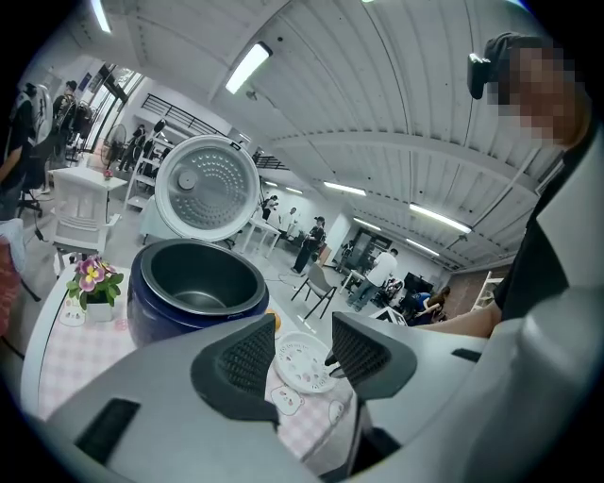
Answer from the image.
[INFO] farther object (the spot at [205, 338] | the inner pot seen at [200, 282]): inner pot seen at [200, 282]
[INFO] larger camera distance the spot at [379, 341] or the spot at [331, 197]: spot at [331, 197]
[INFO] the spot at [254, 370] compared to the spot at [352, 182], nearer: spot at [254, 370]
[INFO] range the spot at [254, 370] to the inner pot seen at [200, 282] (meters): 0.34
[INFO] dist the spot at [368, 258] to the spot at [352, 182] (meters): 2.79
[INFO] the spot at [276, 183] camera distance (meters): 4.97
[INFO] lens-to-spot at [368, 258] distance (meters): 4.93
